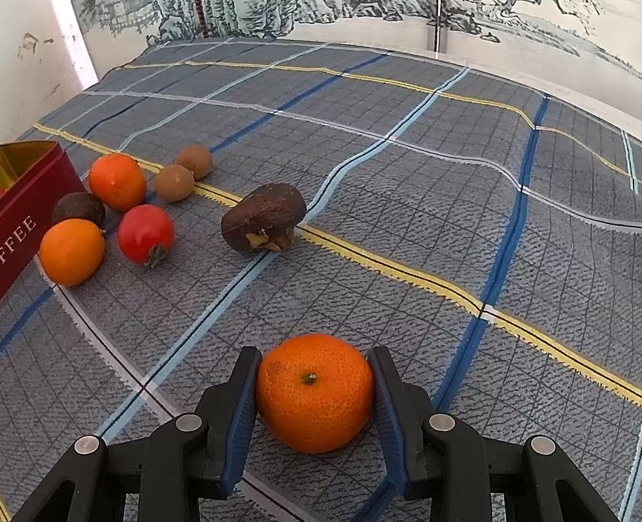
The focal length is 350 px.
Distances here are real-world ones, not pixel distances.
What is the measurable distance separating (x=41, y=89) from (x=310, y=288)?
116.8 centimetres

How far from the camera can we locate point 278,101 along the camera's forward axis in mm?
294

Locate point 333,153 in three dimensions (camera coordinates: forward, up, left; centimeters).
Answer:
(22.7, 7.2, -0.9)

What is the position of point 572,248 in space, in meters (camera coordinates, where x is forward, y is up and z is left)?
(0.158, 0.008, -0.141)

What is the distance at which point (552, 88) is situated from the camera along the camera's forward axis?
332mm

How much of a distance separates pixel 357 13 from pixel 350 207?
529mm

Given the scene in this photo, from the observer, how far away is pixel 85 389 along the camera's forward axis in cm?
12.4

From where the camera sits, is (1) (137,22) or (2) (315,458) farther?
(1) (137,22)

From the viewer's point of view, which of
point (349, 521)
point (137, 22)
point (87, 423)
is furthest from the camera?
point (137, 22)

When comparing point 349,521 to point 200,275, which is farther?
point 200,275

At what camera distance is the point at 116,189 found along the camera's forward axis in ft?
0.605

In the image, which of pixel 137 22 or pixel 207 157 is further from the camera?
pixel 137 22

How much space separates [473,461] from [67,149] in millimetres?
426

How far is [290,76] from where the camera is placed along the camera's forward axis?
341 mm

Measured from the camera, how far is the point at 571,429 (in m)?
0.099

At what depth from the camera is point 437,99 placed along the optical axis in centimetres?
28.5

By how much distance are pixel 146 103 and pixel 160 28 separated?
1.692 feet

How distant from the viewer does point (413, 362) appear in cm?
12.7

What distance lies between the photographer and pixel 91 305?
0.511 feet

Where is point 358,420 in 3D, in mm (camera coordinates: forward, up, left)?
(96, -48, -12)

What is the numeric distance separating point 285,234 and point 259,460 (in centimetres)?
9.8

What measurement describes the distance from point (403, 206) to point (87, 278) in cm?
18.1

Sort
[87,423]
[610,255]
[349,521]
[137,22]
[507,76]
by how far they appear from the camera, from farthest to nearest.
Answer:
[137,22] → [507,76] → [610,255] → [87,423] → [349,521]
